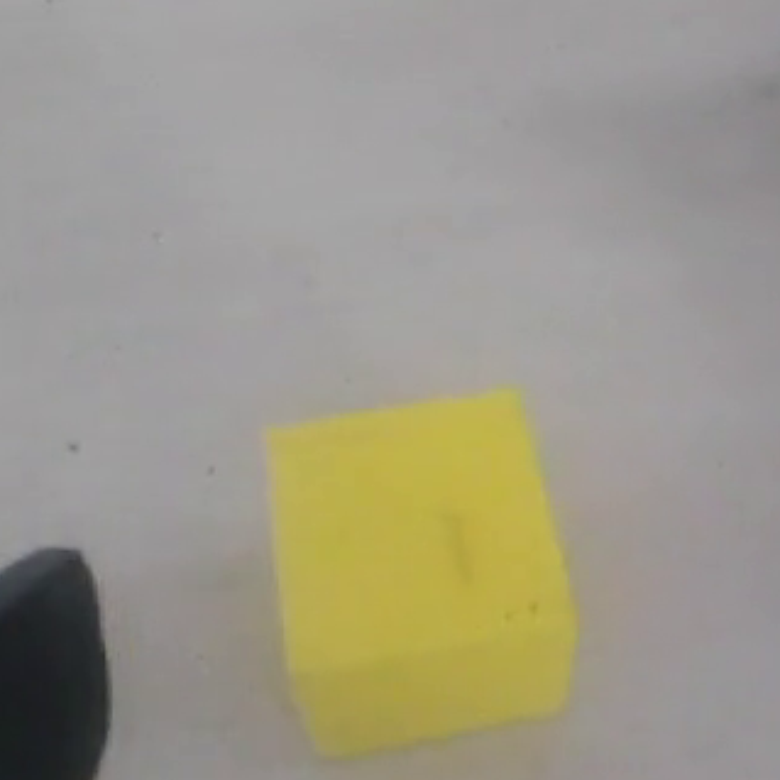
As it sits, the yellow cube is 59 millimetres tall.
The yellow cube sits 251 millimetres from the camera.
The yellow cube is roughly 60 millimetres across.
